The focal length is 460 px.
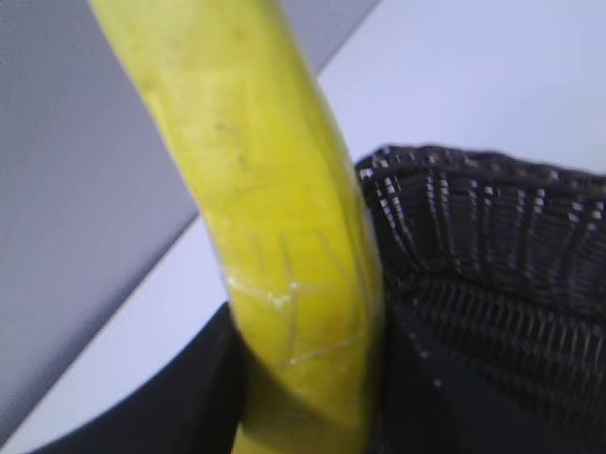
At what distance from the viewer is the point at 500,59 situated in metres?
0.325

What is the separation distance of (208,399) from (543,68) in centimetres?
30.9

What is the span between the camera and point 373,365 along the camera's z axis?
106 mm

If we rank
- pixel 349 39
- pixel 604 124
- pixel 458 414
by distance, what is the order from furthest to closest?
pixel 349 39
pixel 604 124
pixel 458 414

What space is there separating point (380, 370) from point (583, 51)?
28.1 cm

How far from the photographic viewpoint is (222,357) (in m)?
0.091

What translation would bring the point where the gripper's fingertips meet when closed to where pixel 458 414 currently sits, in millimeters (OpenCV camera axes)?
(21, -1, -50)

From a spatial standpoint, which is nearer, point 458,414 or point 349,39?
point 458,414

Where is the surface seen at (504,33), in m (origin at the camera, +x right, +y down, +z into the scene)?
(0.143, -0.126, 0.333)

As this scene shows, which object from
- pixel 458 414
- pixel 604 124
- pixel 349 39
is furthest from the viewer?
pixel 349 39

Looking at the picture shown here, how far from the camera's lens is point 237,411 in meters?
0.104

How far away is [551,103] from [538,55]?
0.043 metres

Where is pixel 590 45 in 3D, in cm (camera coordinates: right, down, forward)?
(18.1, -10.4, 29.5)

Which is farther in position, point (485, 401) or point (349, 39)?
point (349, 39)

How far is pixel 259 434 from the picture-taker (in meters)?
0.106

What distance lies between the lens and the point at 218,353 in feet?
0.299

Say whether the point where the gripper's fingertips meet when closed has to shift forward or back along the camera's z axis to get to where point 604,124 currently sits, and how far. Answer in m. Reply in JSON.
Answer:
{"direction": "forward", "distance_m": 0.147}

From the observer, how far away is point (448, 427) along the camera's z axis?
2.67 inches

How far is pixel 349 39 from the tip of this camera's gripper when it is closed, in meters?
0.349

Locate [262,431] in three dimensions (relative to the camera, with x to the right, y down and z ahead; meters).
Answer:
(-0.009, 0.049, 0.105)

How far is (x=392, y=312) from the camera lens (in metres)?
0.109

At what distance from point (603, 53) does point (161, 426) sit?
1.074 feet

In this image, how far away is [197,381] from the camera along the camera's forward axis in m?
0.081

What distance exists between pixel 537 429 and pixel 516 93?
0.925 feet

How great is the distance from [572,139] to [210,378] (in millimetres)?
265
